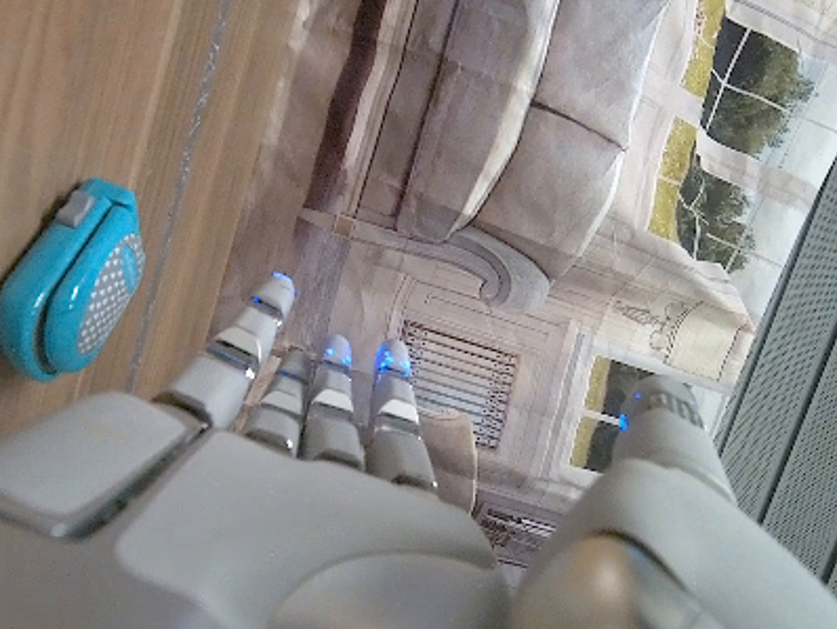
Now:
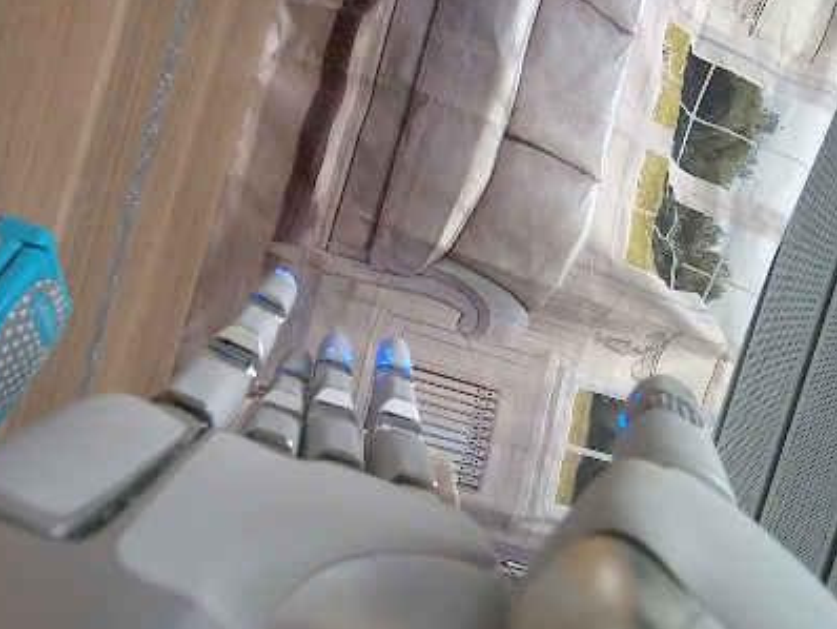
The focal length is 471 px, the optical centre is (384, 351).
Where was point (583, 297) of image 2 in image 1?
[604, 266]
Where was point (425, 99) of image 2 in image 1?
[453, 68]
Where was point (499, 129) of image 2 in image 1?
[526, 97]
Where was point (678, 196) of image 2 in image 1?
[704, 165]
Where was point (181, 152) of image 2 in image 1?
[224, 120]
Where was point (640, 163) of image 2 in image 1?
[667, 131]
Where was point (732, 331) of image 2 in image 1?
[754, 302]
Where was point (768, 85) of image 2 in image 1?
[805, 49]
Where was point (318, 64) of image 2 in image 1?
[349, 32]
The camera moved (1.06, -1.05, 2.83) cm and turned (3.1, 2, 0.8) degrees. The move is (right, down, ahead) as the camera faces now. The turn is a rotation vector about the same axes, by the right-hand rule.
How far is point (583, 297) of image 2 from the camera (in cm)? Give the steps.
Match in image 1: (604, 266)
Lens distortion: small
Without the rotation = (604, 266) rotated by (-3.1, -2, -0.8) degrees = (582, 290)
Parallax in y = 290 - 297 = -7 px, too small to triangulate
Estimated depth ≈ 64.9 cm
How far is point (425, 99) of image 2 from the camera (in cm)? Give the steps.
Match in image 1: (453, 68)
Lens distortion: small, but non-square pixels can throw off triangulation
Estimated depth ≈ 56.2 cm
